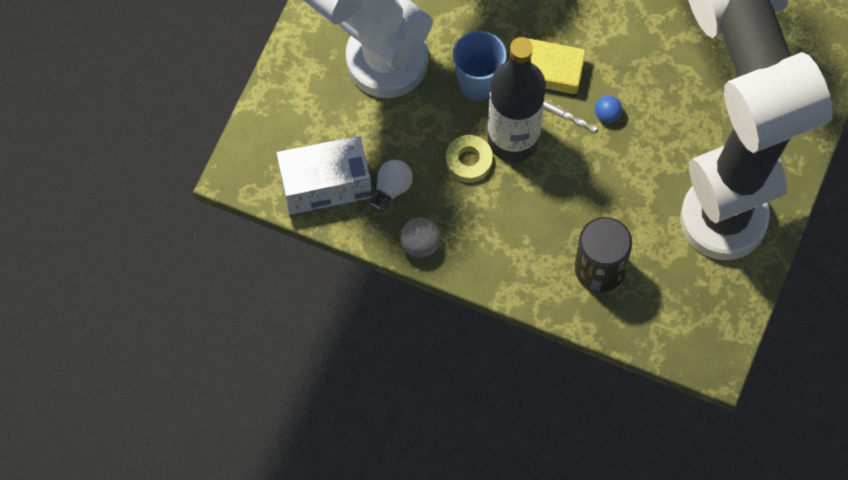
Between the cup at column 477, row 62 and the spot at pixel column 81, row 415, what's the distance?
I'd say 1.18 m.
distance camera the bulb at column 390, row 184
Its depth is about 3.28 m.
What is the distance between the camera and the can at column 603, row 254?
About 3.17 m from the camera.
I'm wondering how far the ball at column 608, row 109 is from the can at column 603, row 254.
Somewhere around 0.26 m.
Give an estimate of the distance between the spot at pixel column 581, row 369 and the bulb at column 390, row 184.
It's about 1.00 m.
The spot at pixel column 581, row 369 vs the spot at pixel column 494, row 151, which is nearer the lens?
It looks like the spot at pixel column 494, row 151 is nearer.
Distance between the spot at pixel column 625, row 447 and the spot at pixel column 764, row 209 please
They're about 0.94 m apart.
